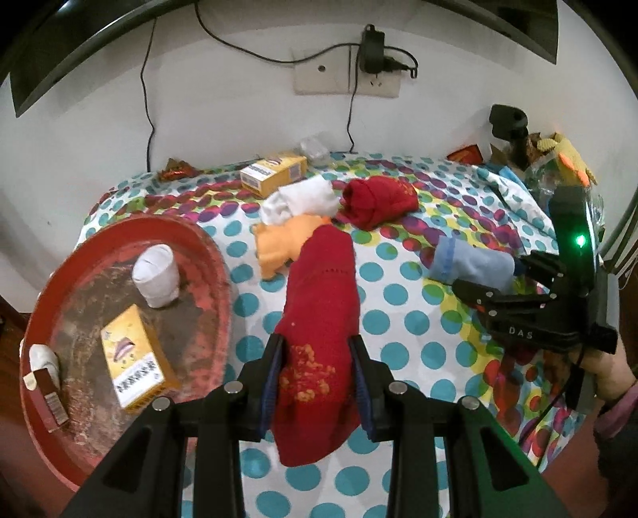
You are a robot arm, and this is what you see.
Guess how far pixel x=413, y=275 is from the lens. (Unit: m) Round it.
0.23 m

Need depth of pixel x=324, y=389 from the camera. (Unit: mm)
87 mm

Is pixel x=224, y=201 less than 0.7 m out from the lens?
Yes

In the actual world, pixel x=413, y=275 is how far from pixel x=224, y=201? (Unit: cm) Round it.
25 cm

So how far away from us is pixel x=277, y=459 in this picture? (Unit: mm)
136 mm

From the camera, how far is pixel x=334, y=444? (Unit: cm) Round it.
9 cm

